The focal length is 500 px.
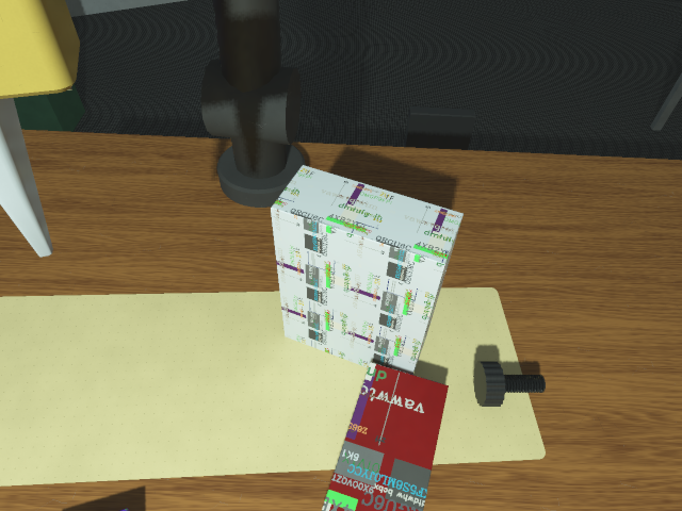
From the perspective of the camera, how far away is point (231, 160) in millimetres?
745

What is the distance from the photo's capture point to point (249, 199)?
0.72 metres

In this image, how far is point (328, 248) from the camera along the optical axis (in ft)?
1.44

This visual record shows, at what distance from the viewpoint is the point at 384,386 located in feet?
1.69

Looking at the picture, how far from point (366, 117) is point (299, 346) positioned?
202.1 cm

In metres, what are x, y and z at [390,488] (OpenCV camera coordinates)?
(0.045, 0.211, 0.451)

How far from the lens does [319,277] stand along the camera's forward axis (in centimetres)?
47.6

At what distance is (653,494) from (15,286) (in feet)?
2.48

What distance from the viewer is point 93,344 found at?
22.86 inches

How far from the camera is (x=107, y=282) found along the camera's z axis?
63.8cm

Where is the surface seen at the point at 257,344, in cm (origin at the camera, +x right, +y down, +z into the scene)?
(-9.7, 10.4, 58.5)

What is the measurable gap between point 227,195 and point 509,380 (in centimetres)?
46.2

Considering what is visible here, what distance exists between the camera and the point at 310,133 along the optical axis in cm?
234.2

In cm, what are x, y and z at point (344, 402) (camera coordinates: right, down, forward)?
(0.4, 16.0, 54.1)

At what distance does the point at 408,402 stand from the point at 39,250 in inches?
14.43

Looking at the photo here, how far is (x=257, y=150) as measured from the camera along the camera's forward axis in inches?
26.87

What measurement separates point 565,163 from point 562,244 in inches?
7.57
